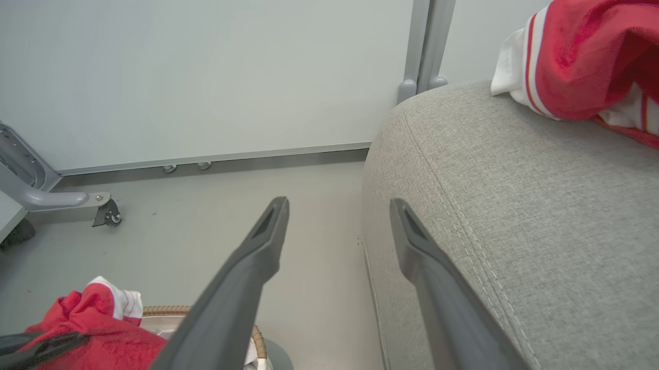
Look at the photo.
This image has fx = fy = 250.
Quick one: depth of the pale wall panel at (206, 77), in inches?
Around 21 in.
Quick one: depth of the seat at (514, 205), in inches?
Around 7 in.
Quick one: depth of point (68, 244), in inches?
Around 25 in.
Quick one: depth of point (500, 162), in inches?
Around 8 in.
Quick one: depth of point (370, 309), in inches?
Around 19 in.
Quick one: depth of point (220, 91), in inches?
Around 22 in.
